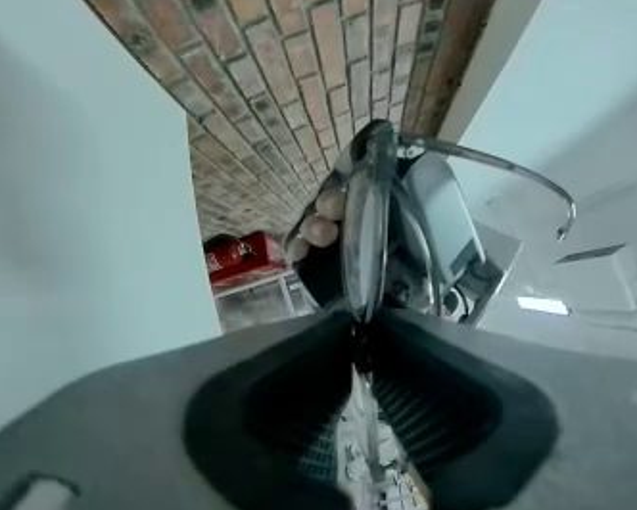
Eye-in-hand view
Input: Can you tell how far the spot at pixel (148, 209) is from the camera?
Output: approx. 39 cm
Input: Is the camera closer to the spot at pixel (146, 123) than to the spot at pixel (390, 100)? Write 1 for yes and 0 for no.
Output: 1
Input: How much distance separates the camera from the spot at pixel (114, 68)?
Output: approx. 33 cm
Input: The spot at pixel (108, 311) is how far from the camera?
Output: approx. 29 cm
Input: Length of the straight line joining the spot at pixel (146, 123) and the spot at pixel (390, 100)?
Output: approx. 64 cm
